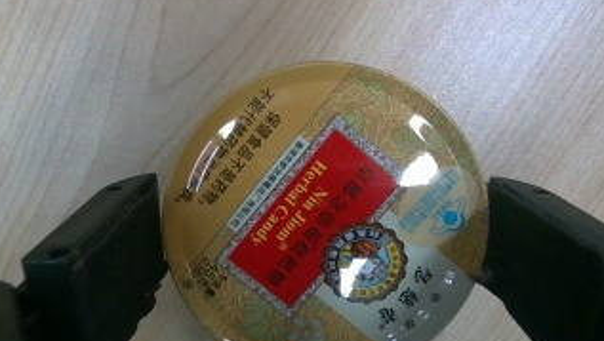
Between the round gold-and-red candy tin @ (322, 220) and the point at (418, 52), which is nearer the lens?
It's the round gold-and-red candy tin @ (322, 220).
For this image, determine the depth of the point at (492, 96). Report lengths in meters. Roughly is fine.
0.11 meters from the camera.
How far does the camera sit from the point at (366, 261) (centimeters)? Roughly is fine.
Its depth is about 8 centimeters.
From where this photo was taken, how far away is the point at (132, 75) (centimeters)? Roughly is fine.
It's roughly 11 centimeters from the lens.
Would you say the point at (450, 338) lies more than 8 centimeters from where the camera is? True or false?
true
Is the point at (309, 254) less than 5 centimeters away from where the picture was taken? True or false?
false
